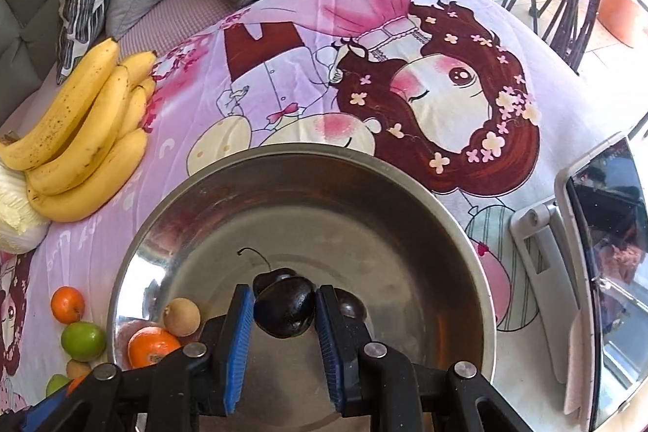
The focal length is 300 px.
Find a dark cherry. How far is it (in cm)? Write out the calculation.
Location: (284, 309)
Opposite edges: (284, 278), (284, 338)
Size in pixels = 338 − 278 = 60 px
True size ≈ 2.5 cm
Depth = focal length × true size / size in pixels = 300 × 2.5 / 60 = 12.5 cm
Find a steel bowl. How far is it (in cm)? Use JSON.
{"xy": [341, 216], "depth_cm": 17.8}
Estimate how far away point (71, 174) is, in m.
0.236
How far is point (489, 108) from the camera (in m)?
0.162
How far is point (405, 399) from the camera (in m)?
0.055
